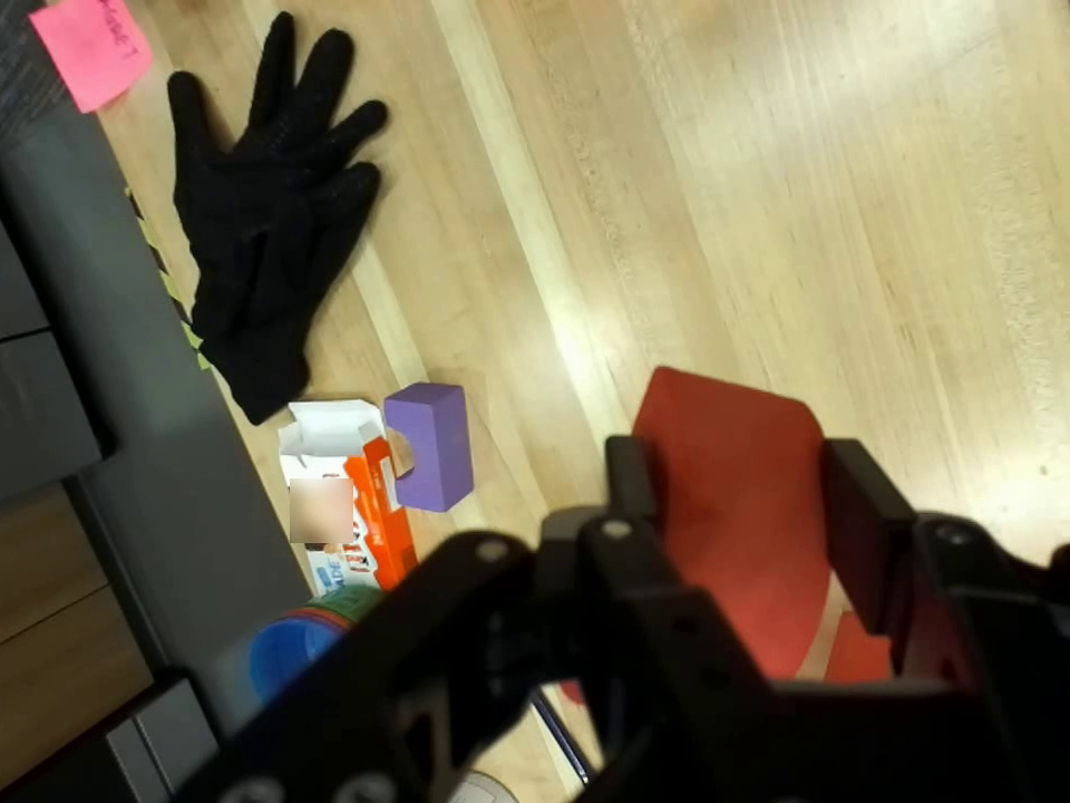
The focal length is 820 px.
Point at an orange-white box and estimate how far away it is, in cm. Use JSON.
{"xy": [336, 455], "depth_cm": 57.6}
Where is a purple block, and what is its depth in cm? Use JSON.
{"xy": [425, 410], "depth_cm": 51.3}
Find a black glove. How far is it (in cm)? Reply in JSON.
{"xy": [271, 202], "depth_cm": 51.9}
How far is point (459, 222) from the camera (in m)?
0.499
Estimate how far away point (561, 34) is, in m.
0.434
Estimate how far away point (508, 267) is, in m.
0.494
